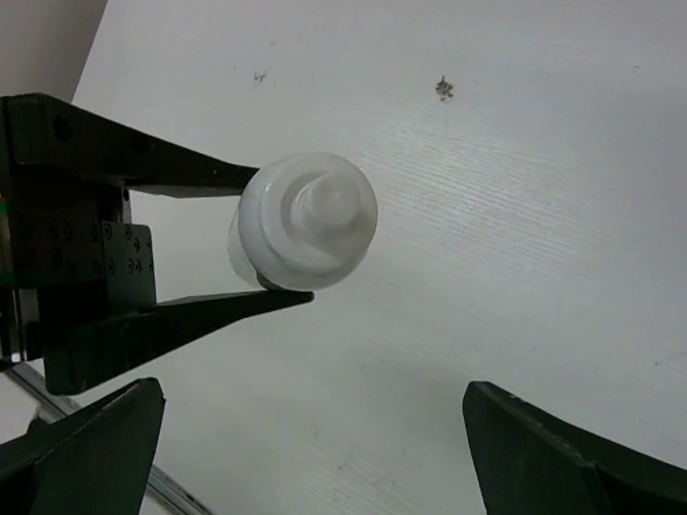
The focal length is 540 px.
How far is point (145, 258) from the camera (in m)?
0.254
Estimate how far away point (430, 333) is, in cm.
43.9
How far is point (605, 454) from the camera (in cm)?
9.0
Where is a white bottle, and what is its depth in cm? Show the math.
Pixel: (307, 215)
Endpoints: (303, 155), (303, 289)
Size in pixels = 289 - 155 = 134 px
Real size: about 4.0 cm
Depth = focal length * real size / size in pixels = 540 * 4.0 / 134 = 16.1 cm
